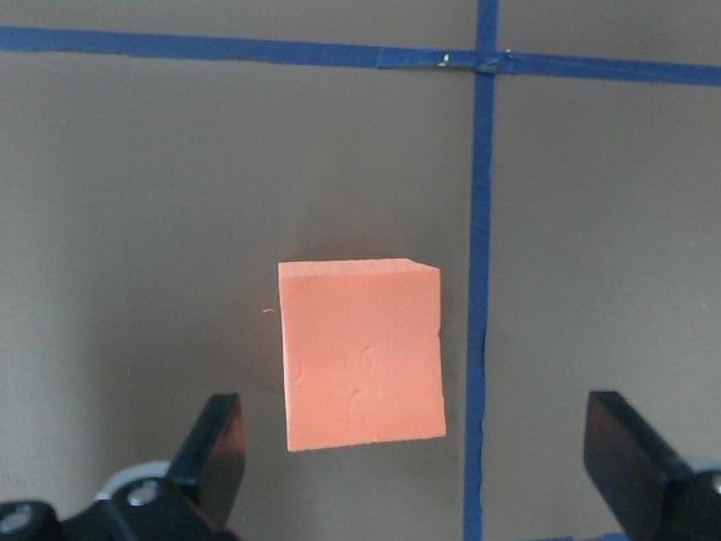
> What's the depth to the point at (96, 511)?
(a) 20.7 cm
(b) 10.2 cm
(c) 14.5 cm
(b) 10.2 cm
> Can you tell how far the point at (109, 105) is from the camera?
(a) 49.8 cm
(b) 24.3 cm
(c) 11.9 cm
(b) 24.3 cm
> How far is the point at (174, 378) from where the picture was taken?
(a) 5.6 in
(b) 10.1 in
(b) 10.1 in
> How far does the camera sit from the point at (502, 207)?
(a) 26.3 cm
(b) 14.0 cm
(a) 26.3 cm
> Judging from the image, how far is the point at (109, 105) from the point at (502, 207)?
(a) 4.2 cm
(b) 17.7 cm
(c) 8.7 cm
(b) 17.7 cm
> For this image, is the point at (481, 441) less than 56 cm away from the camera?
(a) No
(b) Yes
(b) Yes
